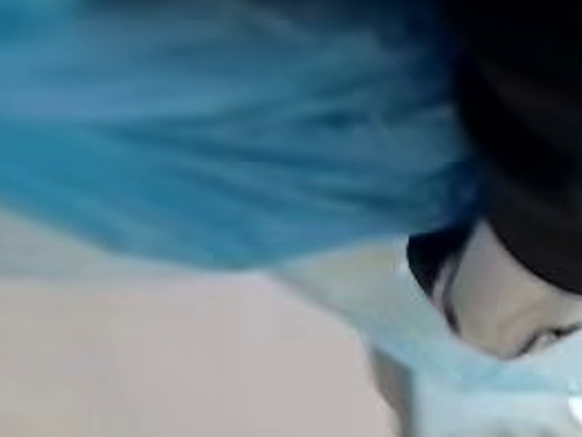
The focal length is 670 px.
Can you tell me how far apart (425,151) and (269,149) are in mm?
27

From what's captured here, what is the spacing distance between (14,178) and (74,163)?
1.4 cm

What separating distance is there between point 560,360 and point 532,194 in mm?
92

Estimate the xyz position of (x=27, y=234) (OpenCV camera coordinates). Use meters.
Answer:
(-0.052, 0.004, 0.143)

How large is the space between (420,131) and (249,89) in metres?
0.03

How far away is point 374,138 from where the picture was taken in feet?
0.35

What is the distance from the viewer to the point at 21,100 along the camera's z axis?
120mm

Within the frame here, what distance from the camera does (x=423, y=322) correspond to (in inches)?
7.35

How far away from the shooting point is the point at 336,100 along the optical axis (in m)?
0.10

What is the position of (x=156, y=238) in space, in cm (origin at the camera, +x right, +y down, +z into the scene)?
(-2.4, 0.4, 12.9)

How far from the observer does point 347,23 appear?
3.56 inches

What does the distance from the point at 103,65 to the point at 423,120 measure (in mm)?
48

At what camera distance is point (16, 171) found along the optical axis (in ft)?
0.43

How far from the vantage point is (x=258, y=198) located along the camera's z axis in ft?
0.41

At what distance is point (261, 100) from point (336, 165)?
1.7 centimetres

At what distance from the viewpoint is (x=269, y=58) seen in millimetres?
99

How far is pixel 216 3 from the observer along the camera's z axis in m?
0.09

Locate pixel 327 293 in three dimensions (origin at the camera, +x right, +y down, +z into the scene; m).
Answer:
(0.010, 0.020, 0.174)
